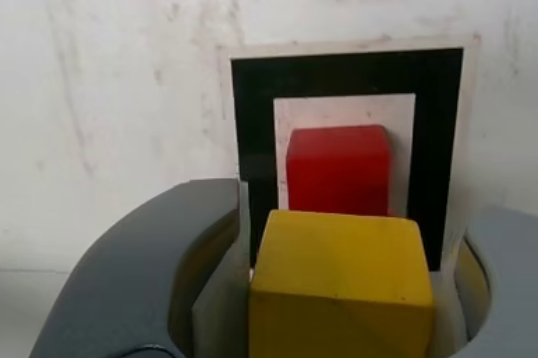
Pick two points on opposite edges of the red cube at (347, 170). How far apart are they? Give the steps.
Physical size ≈ 4.0 cm
Endpoints: (287, 170), (389, 170)
Apparent size = 389 - 287 = 102 px
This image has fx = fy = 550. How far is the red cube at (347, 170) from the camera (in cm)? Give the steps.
Distance = focal length × physical size / apparent size = 550 × 4.0 / 102 = 21.6 cm
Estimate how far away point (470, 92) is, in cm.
23.0
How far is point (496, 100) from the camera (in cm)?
23.0
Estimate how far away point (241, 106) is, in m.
0.25
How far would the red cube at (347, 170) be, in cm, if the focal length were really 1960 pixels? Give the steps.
Distance = focal length × physical size / apparent size = 1960 × 4.0 / 102 = 76.9 cm
